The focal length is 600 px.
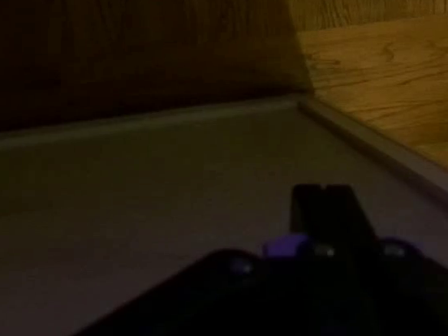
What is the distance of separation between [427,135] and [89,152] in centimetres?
87.0

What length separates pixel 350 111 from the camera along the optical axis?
1.471 metres

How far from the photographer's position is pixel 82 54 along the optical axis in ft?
4.480

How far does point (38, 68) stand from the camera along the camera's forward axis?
1.362 metres

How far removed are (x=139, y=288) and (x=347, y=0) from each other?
42.16 inches

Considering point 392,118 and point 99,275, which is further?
point 392,118

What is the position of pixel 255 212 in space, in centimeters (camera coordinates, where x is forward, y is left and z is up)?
(68.0, -3.6, -5.1)

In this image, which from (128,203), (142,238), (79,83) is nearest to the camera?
(142,238)

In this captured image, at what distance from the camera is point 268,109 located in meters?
1.298

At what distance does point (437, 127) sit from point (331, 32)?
0.372m

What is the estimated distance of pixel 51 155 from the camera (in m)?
1.101

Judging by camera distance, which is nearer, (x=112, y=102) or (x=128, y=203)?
(x=128, y=203)

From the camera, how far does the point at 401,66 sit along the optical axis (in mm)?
1458

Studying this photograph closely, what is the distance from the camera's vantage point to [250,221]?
2.141 feet

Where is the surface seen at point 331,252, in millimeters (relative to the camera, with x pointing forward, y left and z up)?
(133, -24, -19)

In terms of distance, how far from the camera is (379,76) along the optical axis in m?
1.457

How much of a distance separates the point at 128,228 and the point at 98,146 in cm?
47.7
